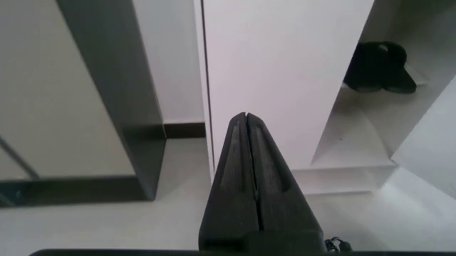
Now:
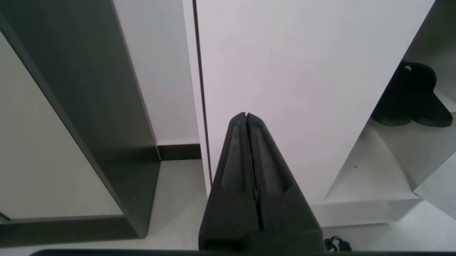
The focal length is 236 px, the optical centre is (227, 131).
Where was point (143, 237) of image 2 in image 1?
[151, 200]
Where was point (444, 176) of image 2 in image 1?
[413, 141]
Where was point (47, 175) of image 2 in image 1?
[77, 131]
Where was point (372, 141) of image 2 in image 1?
[356, 117]
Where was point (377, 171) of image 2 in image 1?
[360, 143]
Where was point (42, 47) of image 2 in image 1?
[83, 17]
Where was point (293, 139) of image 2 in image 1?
[281, 99]
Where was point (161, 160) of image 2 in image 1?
[166, 138]
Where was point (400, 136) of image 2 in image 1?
[380, 112]
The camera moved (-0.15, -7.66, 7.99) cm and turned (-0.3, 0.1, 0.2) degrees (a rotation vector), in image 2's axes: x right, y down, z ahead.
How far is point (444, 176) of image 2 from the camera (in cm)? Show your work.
Same point in image 1: (413, 141)
Lens distortion: small
Without the rotation = (413, 141) rotated by (0.3, -0.1, -0.2) degrees = (412, 139)
Disparity in y = 139 - 176 = -37 px
Pixels from centre = 139 - 131 = 8 px
Depth = (focal length * move down - pixels from centre * move ahead) / disparity = (236 * (-7.66) - 8 * 7.99) / (-37) = (-1807.76 - 63.92) / (-37) = -1871.68 / (-37) = 50.6 cm
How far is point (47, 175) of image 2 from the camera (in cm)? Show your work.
Same point in image 1: (77, 131)
Lens distortion: small
Without the rotation = (77, 131) rotated by (0.3, -0.1, -0.2) degrees = (76, 130)
Disparity in y = 130 - 175 = -45 px
Pixels from centre = 130 - 131 = -1 px
Depth = (focal length * move down - pixels from centre * move ahead) / disparity = (236 * (-7.66) - (-1) * 7.99) / (-45) = (-1807.76 - (-7.99)) / (-45) = -1799.77 / (-45) = 40.0 cm
